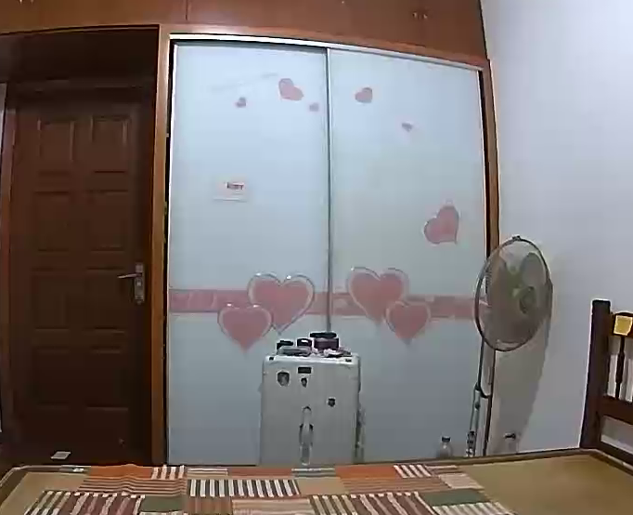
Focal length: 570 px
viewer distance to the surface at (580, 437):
1.84 m
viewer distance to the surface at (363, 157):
2.52 m
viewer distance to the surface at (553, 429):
2.07 m
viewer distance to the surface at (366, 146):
2.53 m
